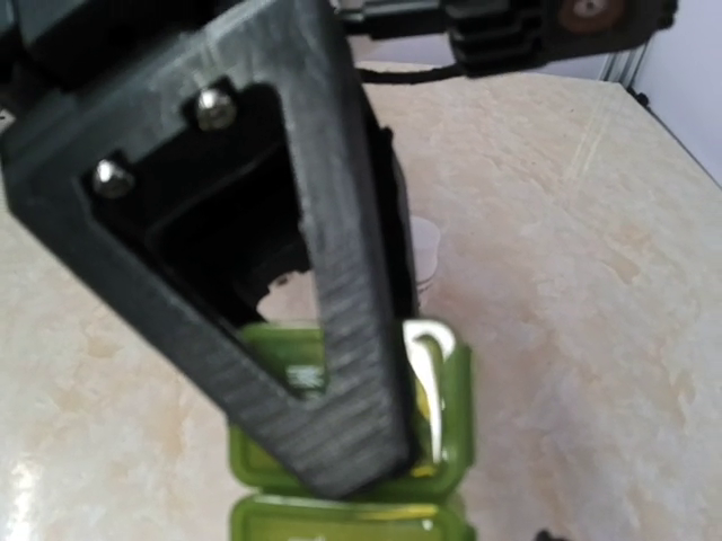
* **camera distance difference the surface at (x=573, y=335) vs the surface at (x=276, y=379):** 28 centimetres
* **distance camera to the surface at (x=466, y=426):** 9 centimetres
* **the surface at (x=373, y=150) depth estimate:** 13 centimetres
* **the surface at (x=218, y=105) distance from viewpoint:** 9 centimetres
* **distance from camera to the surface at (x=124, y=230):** 10 centimetres
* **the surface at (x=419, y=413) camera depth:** 9 centimetres
